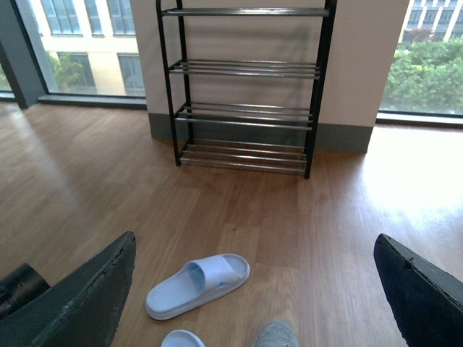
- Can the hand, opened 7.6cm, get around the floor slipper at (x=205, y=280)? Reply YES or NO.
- NO
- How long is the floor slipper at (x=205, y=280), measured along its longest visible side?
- 24.9cm
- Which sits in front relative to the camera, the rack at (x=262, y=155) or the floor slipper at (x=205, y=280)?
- the floor slipper
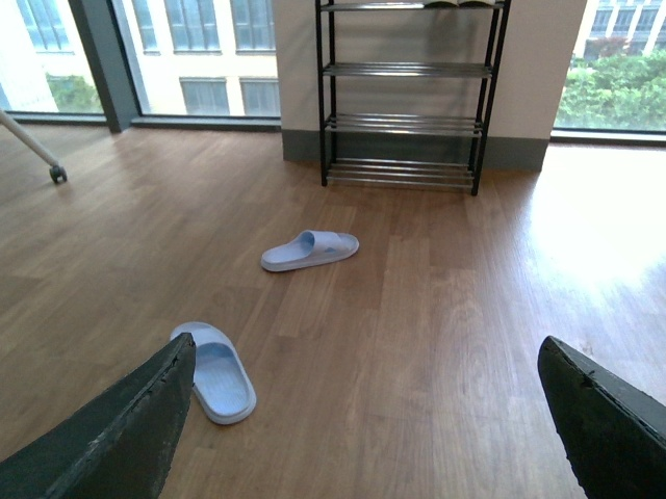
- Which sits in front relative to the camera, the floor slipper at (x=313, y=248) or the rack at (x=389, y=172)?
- the floor slipper
